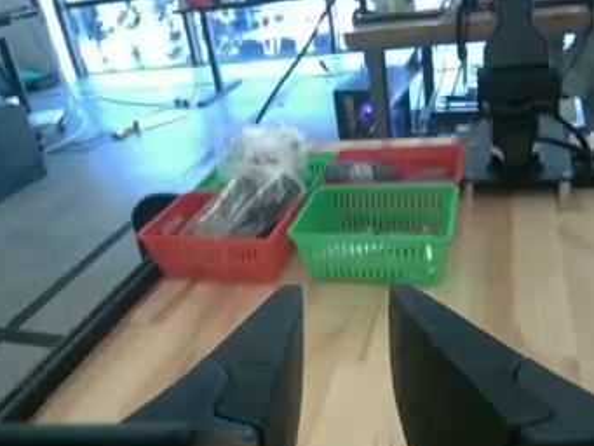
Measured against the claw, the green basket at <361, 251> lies right.
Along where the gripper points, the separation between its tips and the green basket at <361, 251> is 379 millimetres.
